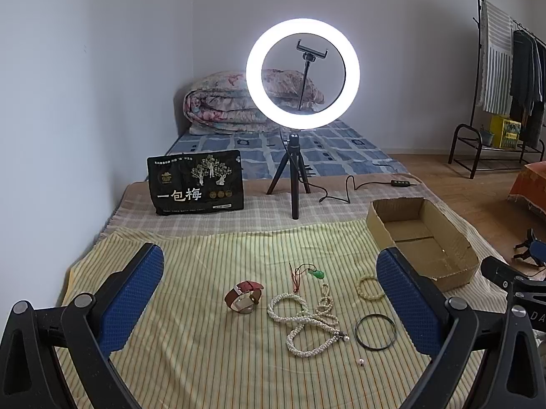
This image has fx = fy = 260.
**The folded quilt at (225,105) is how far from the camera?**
127.2 cm

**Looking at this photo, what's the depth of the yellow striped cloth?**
27.5 cm

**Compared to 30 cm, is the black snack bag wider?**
nope

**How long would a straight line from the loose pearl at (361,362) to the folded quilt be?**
122.6 cm

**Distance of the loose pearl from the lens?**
26.8 cm

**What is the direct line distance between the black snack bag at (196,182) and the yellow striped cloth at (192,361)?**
41.8 cm

